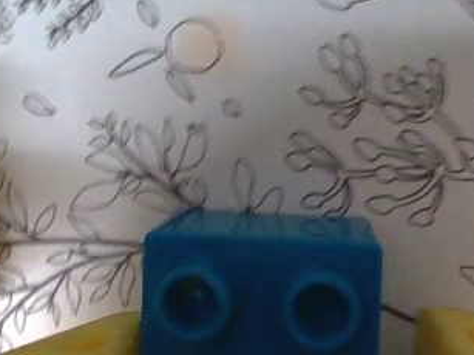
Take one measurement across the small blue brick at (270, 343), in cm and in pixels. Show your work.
Actual span ≈ 3.2 cm
Opposite edges: (140, 338), (378, 348)
Span in the image = √((378 - 140)² + (348 - 338)²) = 238 px
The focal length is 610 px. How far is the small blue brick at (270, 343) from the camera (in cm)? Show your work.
Distance = focal length × actual span / span in the image = 610 × 3.2 / 238 = 8.2 cm
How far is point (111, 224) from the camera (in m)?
0.099
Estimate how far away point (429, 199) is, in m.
0.096
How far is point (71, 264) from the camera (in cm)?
9.9
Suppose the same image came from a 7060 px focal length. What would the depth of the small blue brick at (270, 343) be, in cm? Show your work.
Distance = focal length × actual span / span in the image = 7060 × 3.2 / 238 = 94.9 cm
